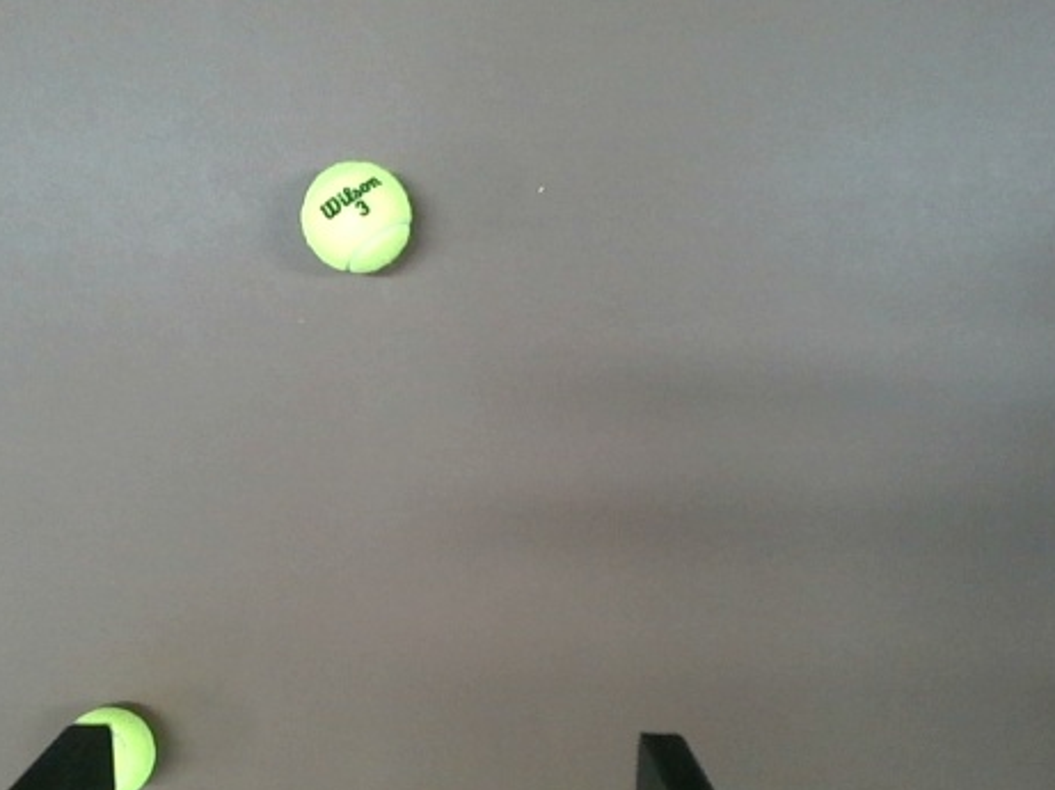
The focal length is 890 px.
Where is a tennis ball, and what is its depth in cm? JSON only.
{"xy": [358, 207], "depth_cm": 53.3}
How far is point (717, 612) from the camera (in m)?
0.650
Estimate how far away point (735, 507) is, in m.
0.634
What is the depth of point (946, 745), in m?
0.673
